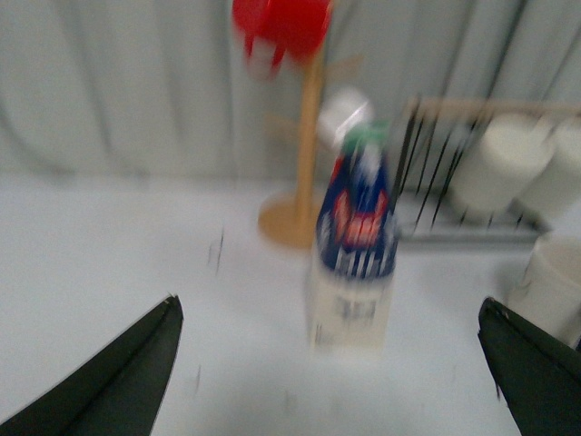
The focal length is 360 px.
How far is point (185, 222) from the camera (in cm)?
51.1
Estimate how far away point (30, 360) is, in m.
0.34
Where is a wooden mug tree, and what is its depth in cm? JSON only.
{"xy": [309, 136], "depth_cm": 42.8}
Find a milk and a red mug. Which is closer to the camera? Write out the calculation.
Milk: at (355, 227), depth ≈ 25.0 cm
Red mug: at (281, 22), depth ≈ 31.5 cm
Comparison: 25.0 < 31.5
Answer: milk
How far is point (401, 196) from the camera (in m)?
0.58
